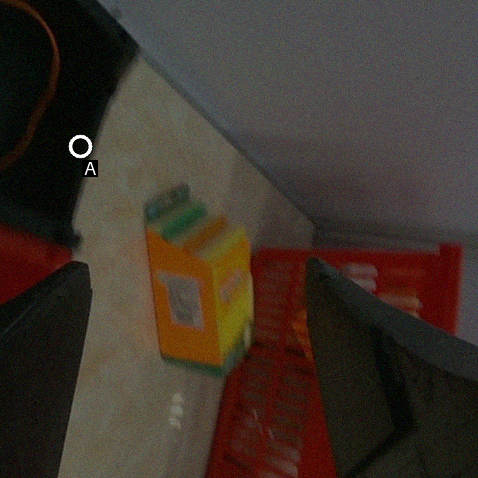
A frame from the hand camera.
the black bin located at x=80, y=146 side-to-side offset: 7cm left.
